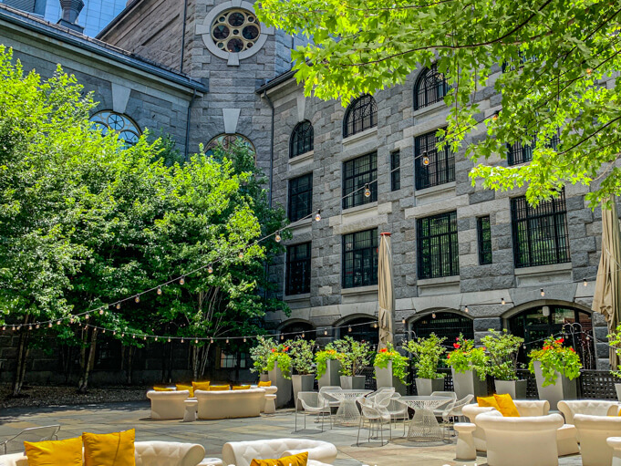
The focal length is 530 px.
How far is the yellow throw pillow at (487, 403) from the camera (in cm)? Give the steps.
Endpoints: (477, 402), (497, 402)
Actual size ≈ 32.8 cm
Size in the image = 497 − 477 = 20 px
Depth = focal length × actual size ÷ size in the image = 530 × 32.8 ÷ 20 = 869.2 cm
